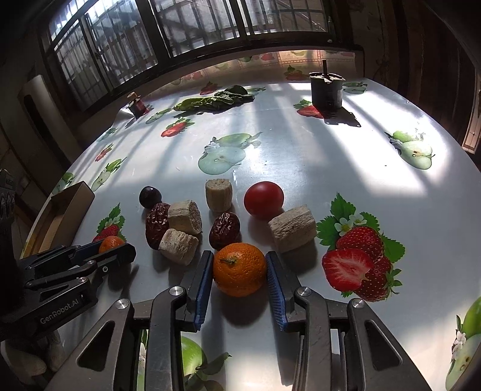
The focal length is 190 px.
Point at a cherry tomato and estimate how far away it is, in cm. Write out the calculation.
Location: (264, 197)
Opposite edges: (245, 192), (281, 206)
Span in the image = √((281 − 245)² + (206 − 192)²) = 39 px
Physical span ≈ 3.0 cm
Distance = focal length × physical span / span in the image = 190 × 3.0 / 39 = 14.6 cm
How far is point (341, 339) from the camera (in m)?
0.056
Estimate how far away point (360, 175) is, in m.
0.155
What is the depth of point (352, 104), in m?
0.258
